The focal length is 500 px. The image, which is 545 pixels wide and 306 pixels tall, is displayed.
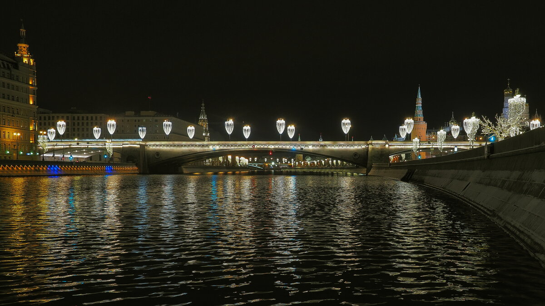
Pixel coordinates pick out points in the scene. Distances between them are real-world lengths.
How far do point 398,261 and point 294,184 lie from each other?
184 feet

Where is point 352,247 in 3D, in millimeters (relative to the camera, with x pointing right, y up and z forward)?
(2616, -3098, 16281)

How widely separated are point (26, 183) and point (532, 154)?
57.8m

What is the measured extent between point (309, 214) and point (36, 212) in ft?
48.3

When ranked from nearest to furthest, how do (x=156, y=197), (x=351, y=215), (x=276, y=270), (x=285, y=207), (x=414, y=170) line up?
(x=276, y=270), (x=351, y=215), (x=285, y=207), (x=156, y=197), (x=414, y=170)

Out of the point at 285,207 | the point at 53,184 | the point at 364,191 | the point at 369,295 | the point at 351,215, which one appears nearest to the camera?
the point at 369,295

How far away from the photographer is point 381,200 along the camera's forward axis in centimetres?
3725

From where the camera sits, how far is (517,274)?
12.5 metres

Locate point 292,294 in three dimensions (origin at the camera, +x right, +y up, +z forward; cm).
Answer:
(43, -303, 1068)

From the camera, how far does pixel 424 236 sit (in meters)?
18.8

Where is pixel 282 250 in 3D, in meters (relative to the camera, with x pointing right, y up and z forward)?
(0.31, -3.09, 15.78)

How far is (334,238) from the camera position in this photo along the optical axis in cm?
1817

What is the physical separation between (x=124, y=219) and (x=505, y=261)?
1701 centimetres

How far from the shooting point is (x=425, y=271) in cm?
1281

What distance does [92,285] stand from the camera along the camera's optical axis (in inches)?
448

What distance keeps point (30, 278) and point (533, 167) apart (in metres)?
17.5

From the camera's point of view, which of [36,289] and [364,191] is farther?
[364,191]

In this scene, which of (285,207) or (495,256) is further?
(285,207)

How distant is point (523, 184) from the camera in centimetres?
1964

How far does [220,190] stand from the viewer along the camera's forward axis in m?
51.5

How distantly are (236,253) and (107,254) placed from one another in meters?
3.91

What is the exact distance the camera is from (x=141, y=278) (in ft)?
39.4

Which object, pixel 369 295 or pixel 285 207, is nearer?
pixel 369 295
